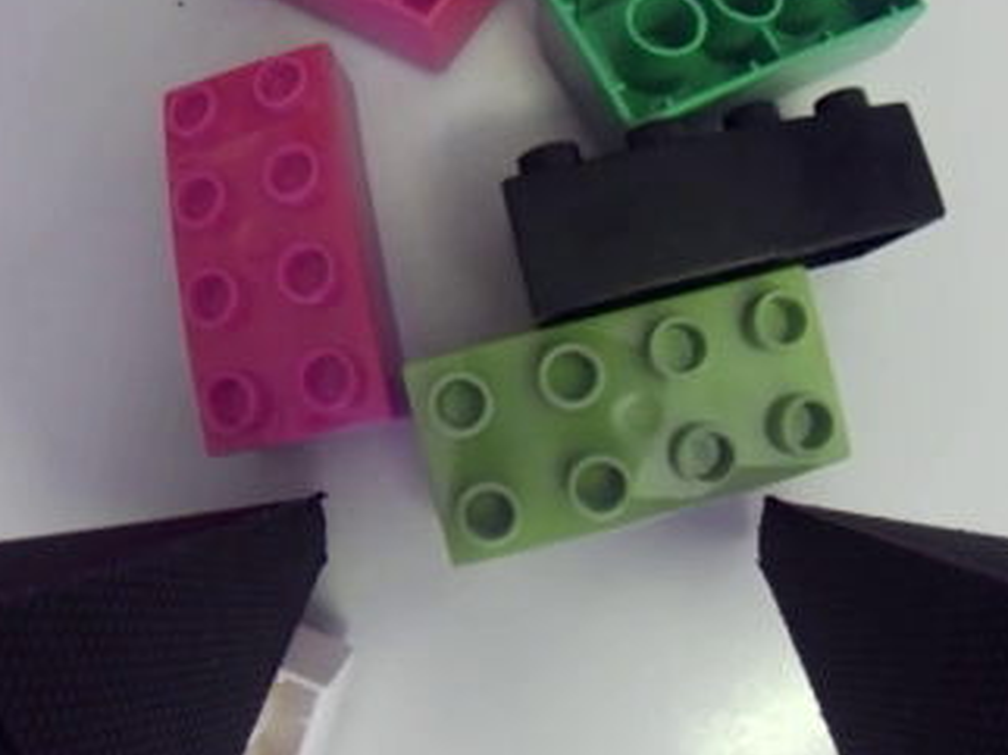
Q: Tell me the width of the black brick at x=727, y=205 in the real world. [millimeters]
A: 22 millimeters
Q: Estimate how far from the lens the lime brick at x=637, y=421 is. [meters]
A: 0.101 meters
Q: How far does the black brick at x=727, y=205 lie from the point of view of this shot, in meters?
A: 0.094 meters
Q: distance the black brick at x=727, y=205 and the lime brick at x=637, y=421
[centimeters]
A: 3.3 centimeters
